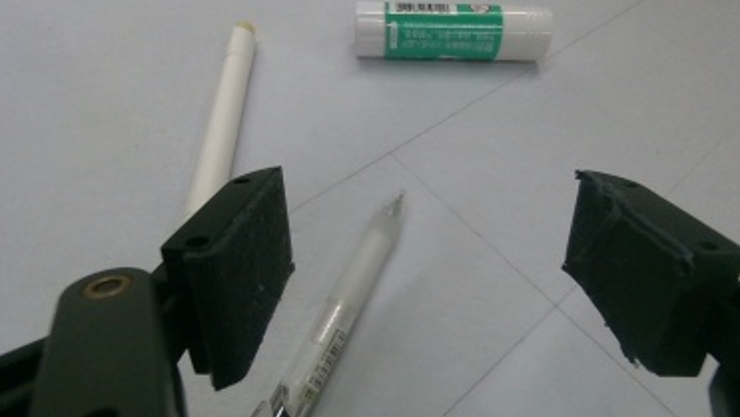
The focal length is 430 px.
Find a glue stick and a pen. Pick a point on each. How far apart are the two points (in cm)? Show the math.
Glue stick: at (453, 30), depth ≈ 20.6 cm
Pen: at (328, 338), depth ≈ 13.8 cm
Difference across the image ≈ 14.0 cm
Depth difference = 20.6 - 13.8 = 6.8 cm
Total distance = √(difference across the image² + depth difference²) = √(14.0² + 6.8²) = 15.6 cm
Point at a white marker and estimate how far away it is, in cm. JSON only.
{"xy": [220, 114], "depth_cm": 18.4}
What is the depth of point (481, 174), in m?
0.186
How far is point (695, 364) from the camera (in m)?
0.079
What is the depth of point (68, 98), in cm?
19.3
